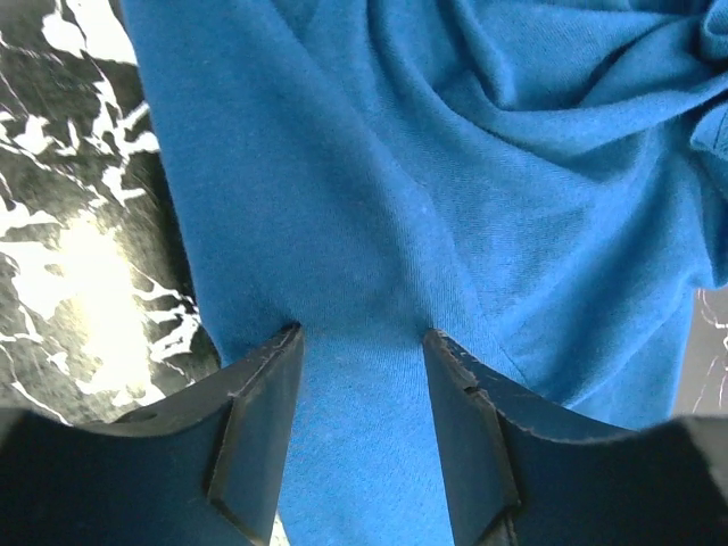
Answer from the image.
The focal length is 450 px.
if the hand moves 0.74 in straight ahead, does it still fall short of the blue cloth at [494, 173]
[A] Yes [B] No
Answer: [A]
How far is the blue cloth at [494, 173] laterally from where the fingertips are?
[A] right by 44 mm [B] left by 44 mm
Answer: [A]
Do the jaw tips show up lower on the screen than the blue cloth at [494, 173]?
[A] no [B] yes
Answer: [B]
